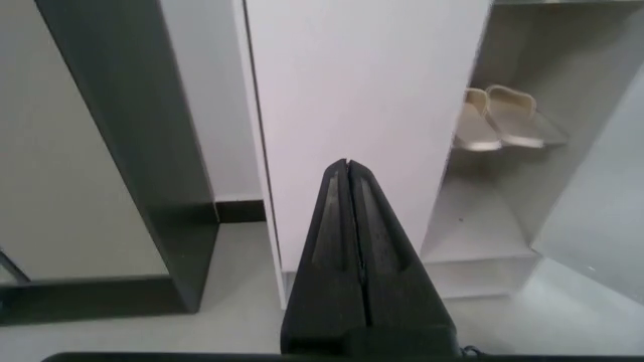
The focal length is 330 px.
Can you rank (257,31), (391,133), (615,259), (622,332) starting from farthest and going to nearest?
(622,332), (615,259), (391,133), (257,31)

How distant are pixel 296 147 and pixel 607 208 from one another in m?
0.473

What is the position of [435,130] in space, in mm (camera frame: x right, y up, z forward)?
(146, 70, 420)

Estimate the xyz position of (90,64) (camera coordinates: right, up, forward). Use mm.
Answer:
(-259, 137, 381)

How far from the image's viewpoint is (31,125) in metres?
0.395

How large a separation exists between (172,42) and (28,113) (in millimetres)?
288

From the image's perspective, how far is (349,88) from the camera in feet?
1.248

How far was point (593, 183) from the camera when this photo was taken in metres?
0.492

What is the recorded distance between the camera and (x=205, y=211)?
0.763 meters

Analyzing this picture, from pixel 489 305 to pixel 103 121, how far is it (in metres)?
0.757

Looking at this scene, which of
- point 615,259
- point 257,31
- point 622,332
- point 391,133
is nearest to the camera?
point 257,31

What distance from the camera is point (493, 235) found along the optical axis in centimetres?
65.7

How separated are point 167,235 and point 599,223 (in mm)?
692

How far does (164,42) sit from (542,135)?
643 millimetres

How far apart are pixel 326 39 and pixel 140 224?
38.3cm

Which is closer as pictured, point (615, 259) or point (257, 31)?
point (257, 31)

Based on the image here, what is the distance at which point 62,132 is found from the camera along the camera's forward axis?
402 mm

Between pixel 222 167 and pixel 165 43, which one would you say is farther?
pixel 222 167

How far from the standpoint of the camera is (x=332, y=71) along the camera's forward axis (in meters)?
0.366

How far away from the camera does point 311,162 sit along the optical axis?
0.444 m

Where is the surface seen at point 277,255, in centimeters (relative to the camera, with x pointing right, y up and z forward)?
(-7.0, -11.8, 56.6)

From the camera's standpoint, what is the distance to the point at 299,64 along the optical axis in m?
0.360

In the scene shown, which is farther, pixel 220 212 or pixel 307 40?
pixel 220 212
